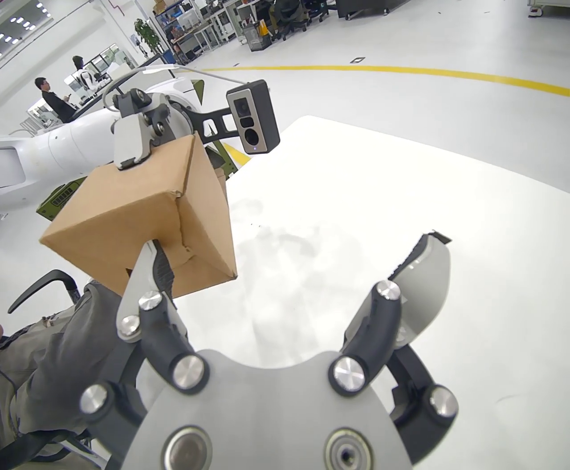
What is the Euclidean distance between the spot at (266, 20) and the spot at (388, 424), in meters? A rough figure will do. 4.39 m.
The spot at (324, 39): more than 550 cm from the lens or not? No.
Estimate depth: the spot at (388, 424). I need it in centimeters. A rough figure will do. 5 cm.
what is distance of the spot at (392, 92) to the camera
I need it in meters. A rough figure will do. 1.53 m.
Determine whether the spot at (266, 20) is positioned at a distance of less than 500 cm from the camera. Yes.
